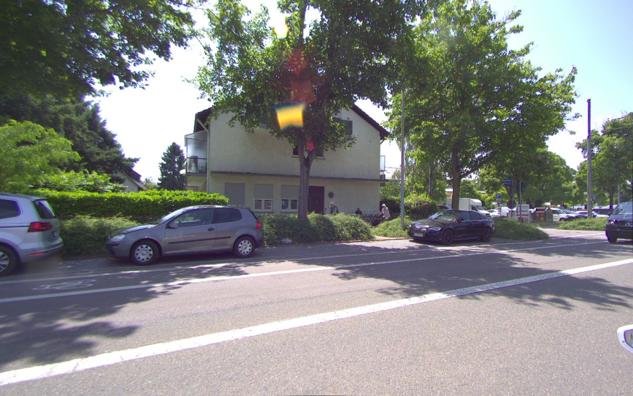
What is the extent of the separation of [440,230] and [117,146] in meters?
43.0

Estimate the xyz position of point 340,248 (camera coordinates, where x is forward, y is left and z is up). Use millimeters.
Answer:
(11187, -729, -1607)

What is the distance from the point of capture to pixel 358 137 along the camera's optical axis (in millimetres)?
23610

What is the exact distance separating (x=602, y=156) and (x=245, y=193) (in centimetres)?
3276

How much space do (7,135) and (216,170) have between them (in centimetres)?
868

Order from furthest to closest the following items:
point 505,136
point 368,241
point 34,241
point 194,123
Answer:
point 194,123, point 505,136, point 368,241, point 34,241

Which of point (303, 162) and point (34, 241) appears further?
point (303, 162)

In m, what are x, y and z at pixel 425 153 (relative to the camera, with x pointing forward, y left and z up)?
(21.86, -7.20, 3.00)

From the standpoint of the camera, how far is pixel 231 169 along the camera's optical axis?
19.1 meters

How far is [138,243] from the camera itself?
319 inches

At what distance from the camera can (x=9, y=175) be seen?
13.5m

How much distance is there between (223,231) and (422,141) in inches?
510

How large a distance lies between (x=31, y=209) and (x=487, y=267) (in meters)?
10.4

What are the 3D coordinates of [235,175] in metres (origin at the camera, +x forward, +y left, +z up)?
(20.24, 5.18, 1.50)

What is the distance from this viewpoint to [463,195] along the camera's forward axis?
57.2 metres

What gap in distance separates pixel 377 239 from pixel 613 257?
7485mm

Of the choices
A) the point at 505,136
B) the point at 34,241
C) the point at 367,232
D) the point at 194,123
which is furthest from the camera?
the point at 194,123

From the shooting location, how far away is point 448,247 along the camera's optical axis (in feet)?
38.5

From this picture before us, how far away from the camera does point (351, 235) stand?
46.6 feet

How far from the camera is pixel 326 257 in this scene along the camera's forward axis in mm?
9352

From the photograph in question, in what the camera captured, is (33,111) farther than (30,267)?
Yes

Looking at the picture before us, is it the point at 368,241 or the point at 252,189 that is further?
the point at 252,189

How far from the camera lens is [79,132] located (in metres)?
34.0
